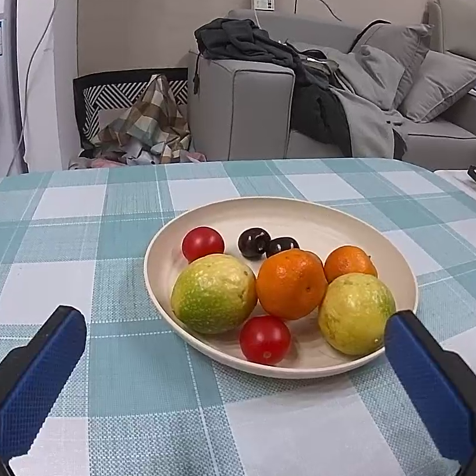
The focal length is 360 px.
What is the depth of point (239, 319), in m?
0.19
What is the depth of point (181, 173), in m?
0.45
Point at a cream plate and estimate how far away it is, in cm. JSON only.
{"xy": [319, 228], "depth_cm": 31.9}
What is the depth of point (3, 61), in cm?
85.0
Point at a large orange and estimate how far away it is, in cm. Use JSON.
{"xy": [290, 278], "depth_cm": 18.6}
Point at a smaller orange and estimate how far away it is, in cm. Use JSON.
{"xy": [345, 259], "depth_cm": 23.1}
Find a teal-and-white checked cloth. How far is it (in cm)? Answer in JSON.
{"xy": [164, 457], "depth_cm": 14.0}
